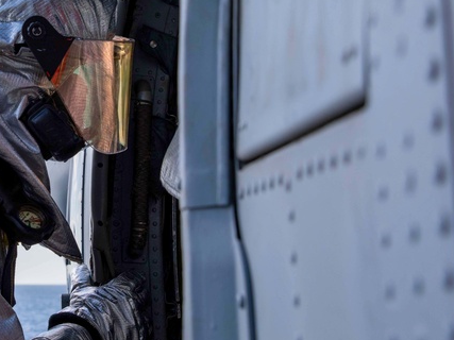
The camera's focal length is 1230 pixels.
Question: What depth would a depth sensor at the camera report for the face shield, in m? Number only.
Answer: 1.89

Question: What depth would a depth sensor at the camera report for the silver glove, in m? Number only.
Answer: 1.89

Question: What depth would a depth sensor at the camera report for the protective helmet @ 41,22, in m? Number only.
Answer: 1.78

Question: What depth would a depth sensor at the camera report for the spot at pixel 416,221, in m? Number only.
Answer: 1.02

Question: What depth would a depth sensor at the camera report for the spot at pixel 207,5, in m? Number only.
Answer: 1.34

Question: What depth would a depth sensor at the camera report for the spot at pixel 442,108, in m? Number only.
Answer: 1.00

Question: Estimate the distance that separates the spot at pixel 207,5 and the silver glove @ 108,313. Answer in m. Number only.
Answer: 0.70

